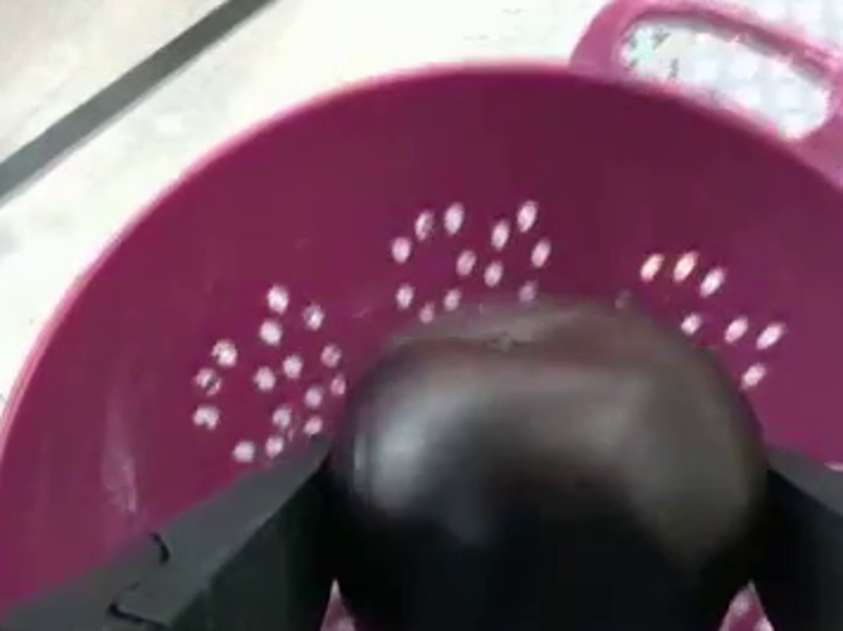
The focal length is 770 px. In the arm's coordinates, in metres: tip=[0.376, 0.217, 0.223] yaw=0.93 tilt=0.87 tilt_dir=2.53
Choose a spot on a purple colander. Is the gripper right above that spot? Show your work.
Purple colander: pixel (179, 375)
Spot straight below the gripper: (541, 468)
Error right in the image: about -0.067 m
Error up in the image: about 0.030 m
Image right, in the arm's axes = (cos(yaw), sin(yaw)) = (cos(0.93), sin(0.93)) = (0.598, 0.802)
Image up, in the arm's axes = (-sin(yaw), cos(yaw)) = (-0.802, 0.598)
Move = error right * image right + error up * image up = -0.067 * (0.598, 0.802) + 0.030 * (-0.802, 0.598) = (-0.064, -0.036) m
Goal = tip + move = (0.376, 0.217) + (-0.064, -0.036) = (0.312, 0.181) m
Distance to move = sqrt((-0.064)^2 + (-0.036)^2) = 0.073 m
Lined up (within 0.02 m)? 0.073 >= 0.02, so no
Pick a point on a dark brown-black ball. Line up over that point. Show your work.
Dark brown-black ball: pixel (549, 504)
Spot straight below the gripper: (541, 468)
Error right in the image: about -0.001 m
Error up in the image: about -0.014 m
Image right, in the arm's axes = (cos(yaw), sin(yaw)) = (cos(0.93), sin(0.93)) = (0.598, 0.802)
Image up, in the arm's axes = (-sin(yaw), cos(yaw)) = (-0.802, 0.598)
Move = error right * image right + error up * image up = -0.001 * (0.598, 0.802) + (-0.014) * (-0.802, 0.598) = (0.011, -0.009) m
Goal = tip + move = (0.376, 0.217) + (0.011, -0.009) = (0.387, 0.208) m
Distance to move = sqrt(0.011^2 + (-0.009)^2) = 0.014 m
Already lined up (within 0.02 m)? 0.014 < 0.02, so yes
